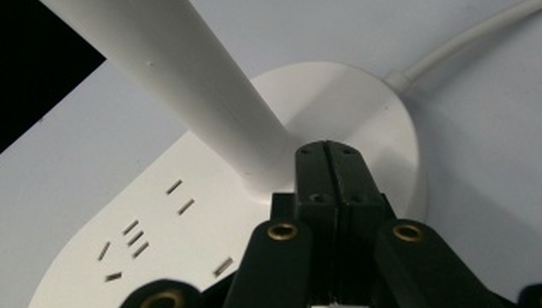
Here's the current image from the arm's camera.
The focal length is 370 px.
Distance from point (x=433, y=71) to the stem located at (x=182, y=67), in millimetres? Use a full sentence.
A string stretched from the stem located at (x=182, y=67) to point (x=433, y=71) would measure 126 mm.
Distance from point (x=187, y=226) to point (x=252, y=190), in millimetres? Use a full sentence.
A string stretched from point (x=252, y=190) to point (x=187, y=226) would measure 30 mm.
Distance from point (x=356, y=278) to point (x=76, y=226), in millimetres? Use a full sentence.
A string stretched from point (x=76, y=226) to point (x=356, y=278) would measure 196 mm.
